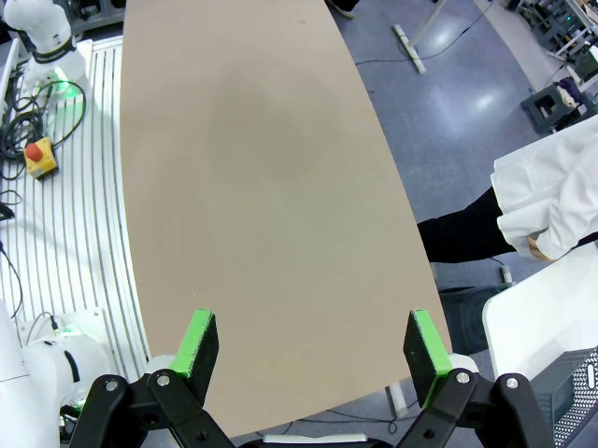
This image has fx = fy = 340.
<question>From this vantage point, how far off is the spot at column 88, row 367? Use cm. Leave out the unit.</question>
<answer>53.0</answer>
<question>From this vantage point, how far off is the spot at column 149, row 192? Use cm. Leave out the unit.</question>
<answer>61.2</answer>
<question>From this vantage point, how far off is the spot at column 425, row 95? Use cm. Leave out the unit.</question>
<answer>211.8</answer>
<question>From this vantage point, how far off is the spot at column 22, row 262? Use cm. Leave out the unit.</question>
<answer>62.1</answer>
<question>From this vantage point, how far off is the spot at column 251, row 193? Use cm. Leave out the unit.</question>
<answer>66.2</answer>
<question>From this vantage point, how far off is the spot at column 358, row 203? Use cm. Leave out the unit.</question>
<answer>71.4</answer>
